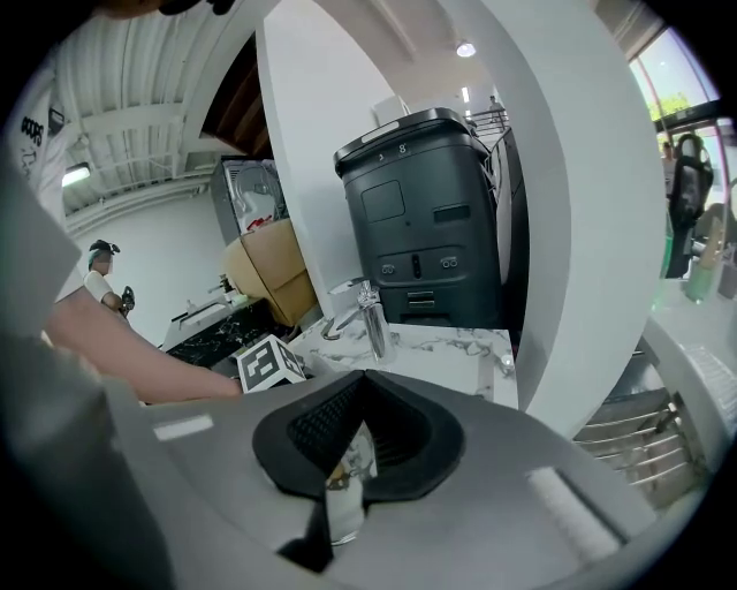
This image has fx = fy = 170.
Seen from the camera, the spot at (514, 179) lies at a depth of 55 cm.
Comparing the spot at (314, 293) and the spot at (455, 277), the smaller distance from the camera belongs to the spot at (455, 277).
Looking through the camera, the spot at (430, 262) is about 59 cm away.
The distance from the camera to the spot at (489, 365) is 25 cm.
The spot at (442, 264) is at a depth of 57 cm.
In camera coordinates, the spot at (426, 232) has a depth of 55 cm.
